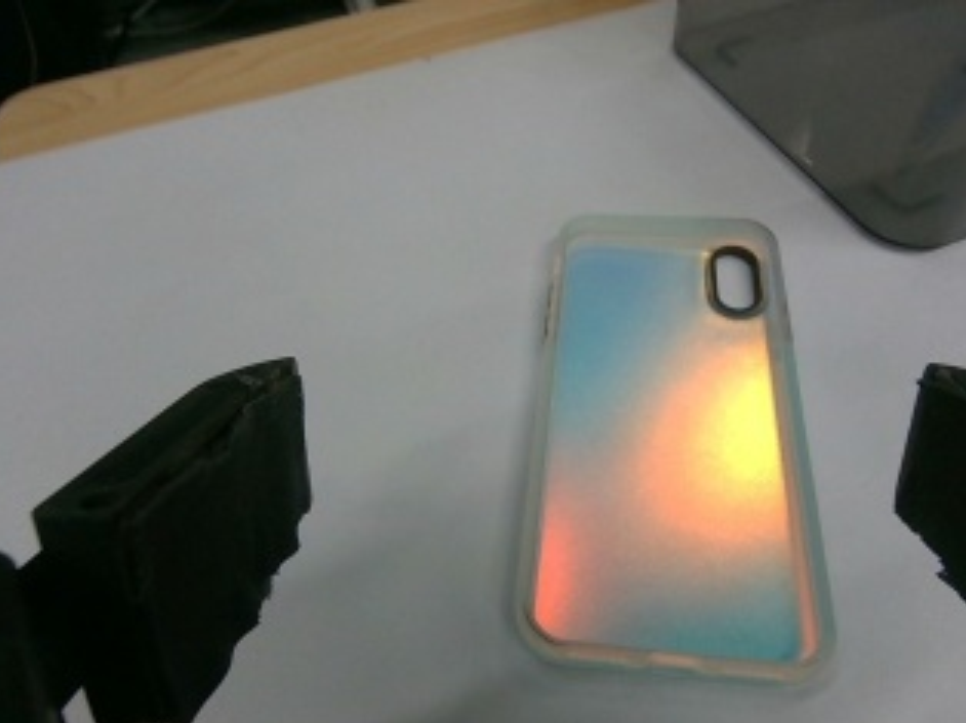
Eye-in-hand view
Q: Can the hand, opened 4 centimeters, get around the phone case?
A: No.
